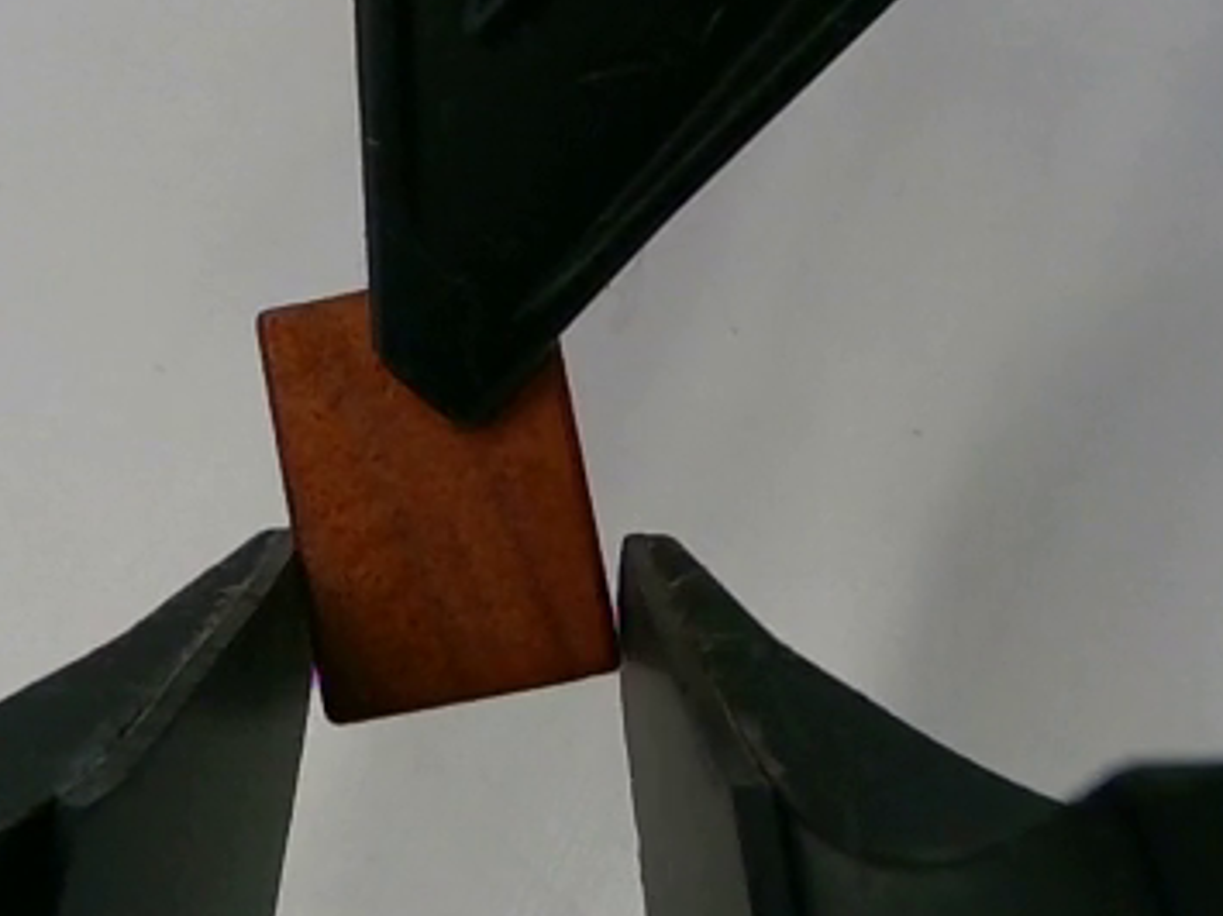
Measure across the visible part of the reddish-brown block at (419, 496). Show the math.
Physical size ~ 3.0 cm
Endpoints: (294, 518), (579, 468)
Apparent size = sqrt((579 - 294)**2 + (518 - 468)**2) = 289 px
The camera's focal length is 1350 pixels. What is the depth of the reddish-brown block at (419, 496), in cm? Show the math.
Depth = focal length * physical size / apparent size = 1350 * 3.0 / 289 = 14.0 cm
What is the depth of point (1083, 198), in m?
0.45
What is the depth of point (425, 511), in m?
0.14
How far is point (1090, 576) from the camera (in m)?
0.39
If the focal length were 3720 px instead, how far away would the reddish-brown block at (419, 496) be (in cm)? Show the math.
Depth = focal length * physical size / apparent size = 3720 * 3.0 / 289 = 38.6 cm
